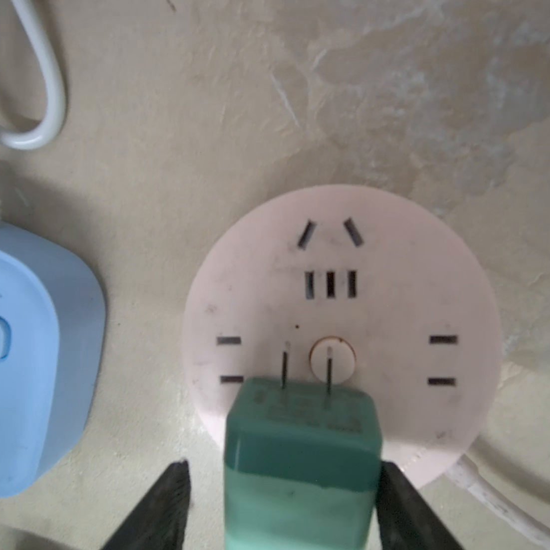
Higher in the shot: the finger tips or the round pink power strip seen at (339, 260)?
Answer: the round pink power strip seen at (339, 260)
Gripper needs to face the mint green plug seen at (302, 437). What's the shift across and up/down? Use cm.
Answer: 0.5 centimetres to the right, 2.0 centimetres up
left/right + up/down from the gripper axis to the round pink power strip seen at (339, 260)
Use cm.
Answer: 1.6 centimetres to the right, 5.2 centimetres up
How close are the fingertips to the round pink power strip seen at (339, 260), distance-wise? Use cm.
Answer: 6.3 centimetres
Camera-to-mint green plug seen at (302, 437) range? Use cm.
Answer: 8.6 centimetres
